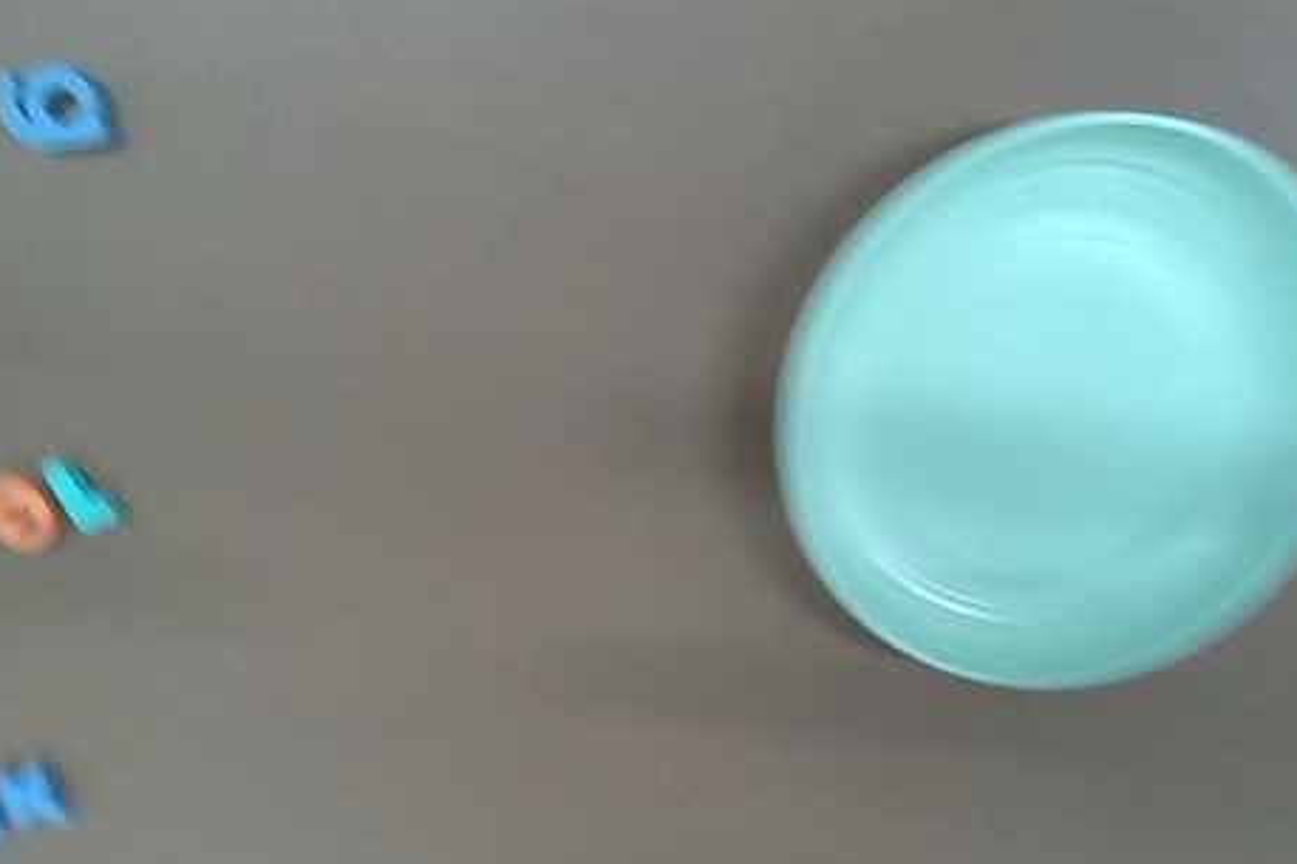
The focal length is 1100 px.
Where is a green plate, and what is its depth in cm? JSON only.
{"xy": [1080, 383], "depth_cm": 38.7}
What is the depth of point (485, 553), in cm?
41.7
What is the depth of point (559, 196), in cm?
37.1
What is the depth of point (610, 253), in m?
0.377
